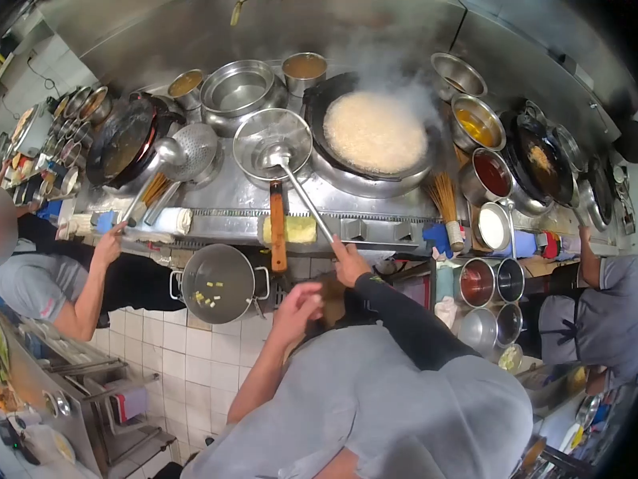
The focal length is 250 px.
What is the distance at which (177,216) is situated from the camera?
70.6 centimetres

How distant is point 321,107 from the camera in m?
0.761

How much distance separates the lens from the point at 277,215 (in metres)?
0.702

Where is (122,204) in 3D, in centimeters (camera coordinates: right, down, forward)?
(-89.4, -16.1, 84.8)

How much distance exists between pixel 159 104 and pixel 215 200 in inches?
21.31

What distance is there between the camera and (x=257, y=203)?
2.797ft

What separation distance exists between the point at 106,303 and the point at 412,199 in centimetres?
127.4

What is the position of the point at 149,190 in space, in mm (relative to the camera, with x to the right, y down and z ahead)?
(-608, -179, 720)

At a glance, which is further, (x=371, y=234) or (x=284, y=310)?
(x=371, y=234)

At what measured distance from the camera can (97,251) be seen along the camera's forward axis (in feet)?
1.597

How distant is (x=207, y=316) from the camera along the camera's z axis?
2.817 ft

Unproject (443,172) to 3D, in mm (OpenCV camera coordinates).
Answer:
(460, -241, 789)

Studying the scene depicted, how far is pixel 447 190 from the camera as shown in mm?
769

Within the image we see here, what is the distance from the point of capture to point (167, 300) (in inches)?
35.17

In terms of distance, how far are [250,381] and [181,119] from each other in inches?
41.71

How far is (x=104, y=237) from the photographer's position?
513 millimetres

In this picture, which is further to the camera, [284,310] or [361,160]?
[361,160]

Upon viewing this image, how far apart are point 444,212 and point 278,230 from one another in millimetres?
544

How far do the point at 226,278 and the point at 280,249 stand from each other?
0.435 meters

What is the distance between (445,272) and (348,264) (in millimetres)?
356
